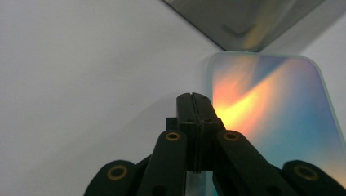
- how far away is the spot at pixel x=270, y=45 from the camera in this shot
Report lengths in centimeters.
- The spot at pixel x=270, y=45 lies at roughly 13.9 cm from the camera.
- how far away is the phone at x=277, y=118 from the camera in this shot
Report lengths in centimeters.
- The phone at x=277, y=118 lies at roughly 11.4 cm from the camera.
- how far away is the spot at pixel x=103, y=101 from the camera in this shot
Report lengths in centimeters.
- The spot at pixel x=103, y=101 lies at roughly 12.1 cm from the camera.
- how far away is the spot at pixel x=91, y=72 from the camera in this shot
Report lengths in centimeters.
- The spot at pixel x=91, y=72 lies at roughly 13.1 cm from the camera.
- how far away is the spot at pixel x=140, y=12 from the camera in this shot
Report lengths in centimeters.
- The spot at pixel x=140, y=12 lies at roughly 15.8 cm from the camera.
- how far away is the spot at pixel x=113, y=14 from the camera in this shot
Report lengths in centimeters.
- The spot at pixel x=113, y=14 lies at roughly 15.7 cm from the camera.
